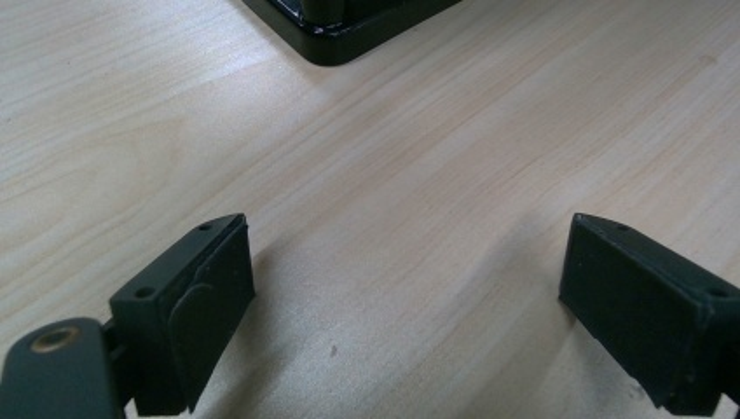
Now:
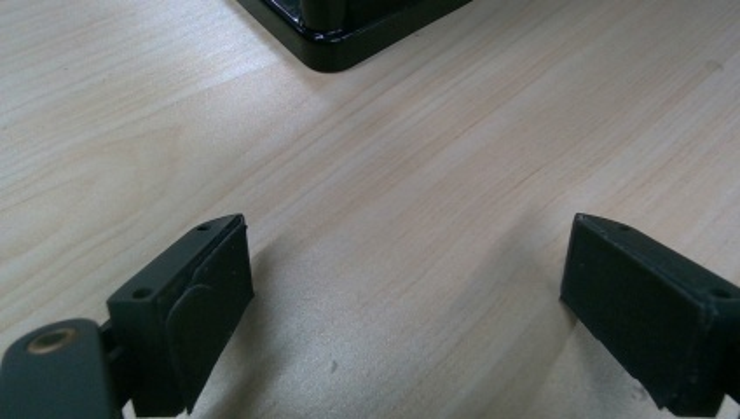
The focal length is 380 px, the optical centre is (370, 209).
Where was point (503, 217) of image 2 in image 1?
[500, 206]
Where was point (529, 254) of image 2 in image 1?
[525, 242]
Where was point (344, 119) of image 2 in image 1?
[344, 111]
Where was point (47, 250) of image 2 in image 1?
[52, 238]
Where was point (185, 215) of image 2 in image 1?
[187, 205]
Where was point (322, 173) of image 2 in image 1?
[321, 164]
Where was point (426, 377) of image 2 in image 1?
[424, 361]
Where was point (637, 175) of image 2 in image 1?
[632, 166]
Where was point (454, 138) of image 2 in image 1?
[452, 130]
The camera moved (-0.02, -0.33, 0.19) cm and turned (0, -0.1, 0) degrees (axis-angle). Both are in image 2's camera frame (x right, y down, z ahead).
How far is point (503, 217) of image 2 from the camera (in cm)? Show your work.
In image 1: (500, 206)
Lens distortion: small
Corrected for the turn = (500, 206) rotated by (0, 0.1, 0) degrees = (501, 206)
Shift in y = 206 - 217 = -11 px
Pixels from centre = 206 - 209 = -3 px
Depth = (focal length * move down - pixels from centre * move ahead) / shift = (380 * (-0.33) - (-3) * 0.19) / (-11) = (-125.4 - (-0.57)) / (-11) = -124.83 / (-11) = 11.3 cm
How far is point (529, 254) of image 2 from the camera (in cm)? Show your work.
In image 1: (525, 242)
Lens distortion: small
Corrected for the turn = (525, 242) rotated by (0, 0.1, 0) degrees = (526, 242)
Shift in y = 242 - 254 = -12 px
Pixels from centre = 242 - 209 = 33 px
Depth = (focal length * move down - pixels from centre * move ahead) / shift = (380 * (-0.33) - 33 * 0.19) / (-12) = (-125.4 - 6.27) / (-12) = -131.67 / (-12) = 11.0 cm
